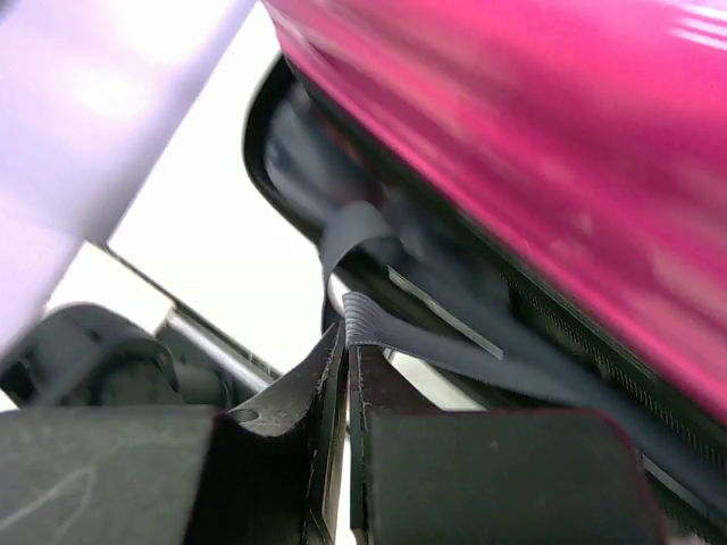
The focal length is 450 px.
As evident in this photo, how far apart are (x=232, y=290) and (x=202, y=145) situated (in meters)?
0.189

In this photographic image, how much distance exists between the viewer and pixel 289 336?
0.349 meters

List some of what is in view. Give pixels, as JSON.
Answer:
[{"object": "grey strap", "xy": [454, 345]}]

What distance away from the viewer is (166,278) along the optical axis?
1.424ft

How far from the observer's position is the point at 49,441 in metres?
0.033

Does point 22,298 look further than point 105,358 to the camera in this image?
Yes

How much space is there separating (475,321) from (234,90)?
1.380ft

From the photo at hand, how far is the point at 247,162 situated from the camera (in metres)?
0.273

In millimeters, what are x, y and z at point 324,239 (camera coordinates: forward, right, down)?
(221, -20, -18)

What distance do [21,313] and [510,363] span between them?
0.533 metres

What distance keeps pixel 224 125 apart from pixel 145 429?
19.65 inches

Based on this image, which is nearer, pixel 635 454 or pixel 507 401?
pixel 635 454

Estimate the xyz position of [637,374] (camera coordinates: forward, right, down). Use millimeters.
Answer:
(159, 98, 35)

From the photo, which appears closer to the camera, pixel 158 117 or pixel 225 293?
pixel 225 293

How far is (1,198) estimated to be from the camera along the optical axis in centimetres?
43.9

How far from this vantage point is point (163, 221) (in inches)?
18.40

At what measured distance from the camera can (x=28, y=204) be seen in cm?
45.8

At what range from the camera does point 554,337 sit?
0.190 meters
